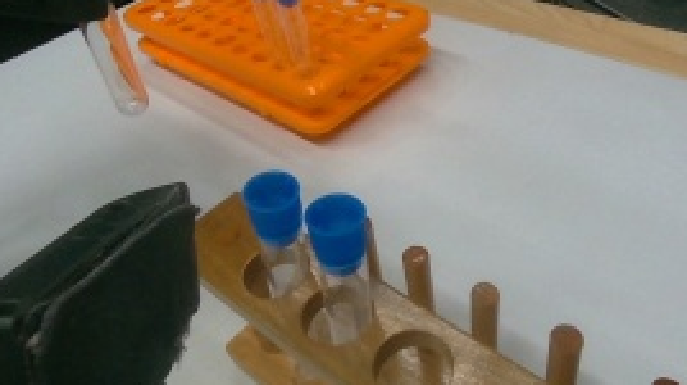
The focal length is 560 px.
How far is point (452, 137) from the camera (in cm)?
36.6
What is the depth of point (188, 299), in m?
0.082
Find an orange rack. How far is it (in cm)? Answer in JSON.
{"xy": [196, 24], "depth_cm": 43.3}
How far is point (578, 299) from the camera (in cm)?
26.5
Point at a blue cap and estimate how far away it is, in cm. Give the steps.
Position in the image: (273, 188)
Edge pixels: (273, 170), (273, 245)
Size in pixels = 245 − 170 = 75 px
Physical size ≈ 2.2 cm
Depth = focal length × physical size / size in pixels = 560 × 2.2 / 75 = 16.4 cm
